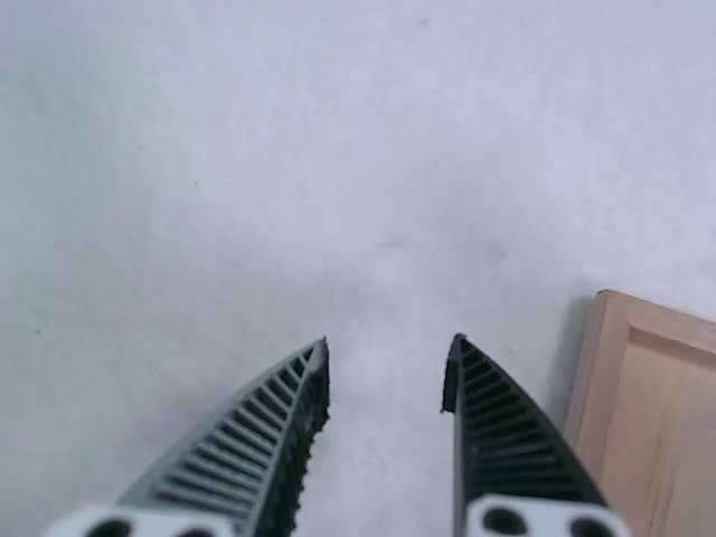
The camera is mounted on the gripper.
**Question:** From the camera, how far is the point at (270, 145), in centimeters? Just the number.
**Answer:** 16.9

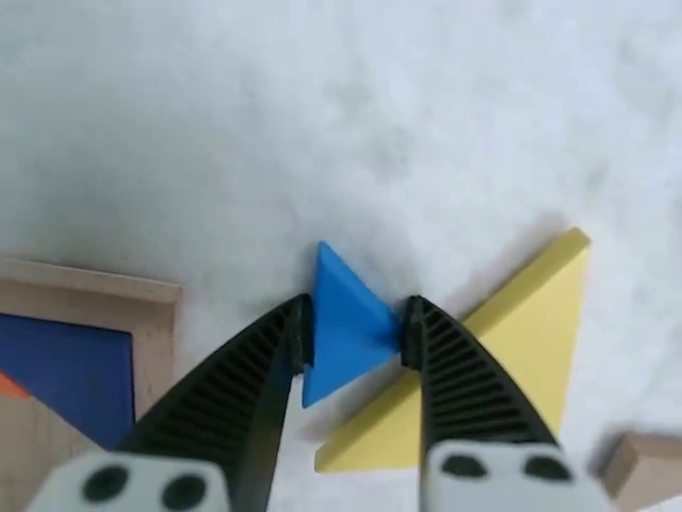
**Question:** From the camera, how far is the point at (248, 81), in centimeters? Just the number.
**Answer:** 9.3

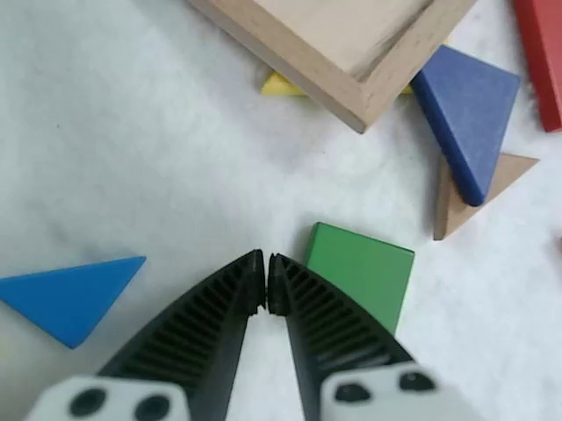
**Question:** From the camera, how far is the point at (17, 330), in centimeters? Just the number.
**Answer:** 12.8

